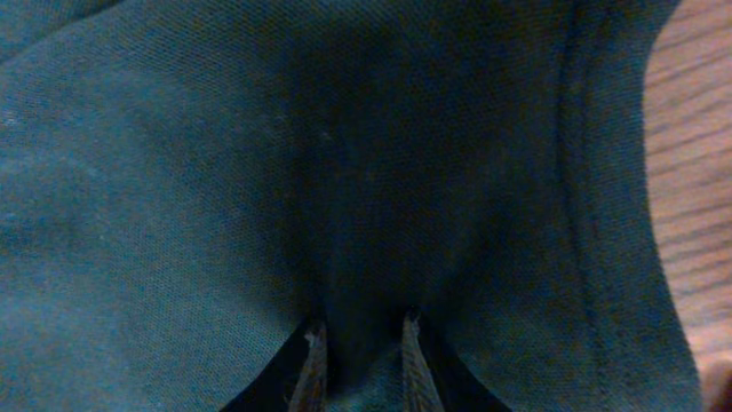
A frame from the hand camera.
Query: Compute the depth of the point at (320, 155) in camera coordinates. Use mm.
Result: Approximately 92 mm.
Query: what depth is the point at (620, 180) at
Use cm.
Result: Approximately 9 cm.
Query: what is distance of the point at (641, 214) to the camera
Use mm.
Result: Approximately 87 mm.
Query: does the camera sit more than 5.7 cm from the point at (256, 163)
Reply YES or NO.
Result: YES.
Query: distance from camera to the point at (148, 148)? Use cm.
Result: Approximately 9 cm.
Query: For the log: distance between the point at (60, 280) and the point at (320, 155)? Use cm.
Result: Approximately 8 cm.
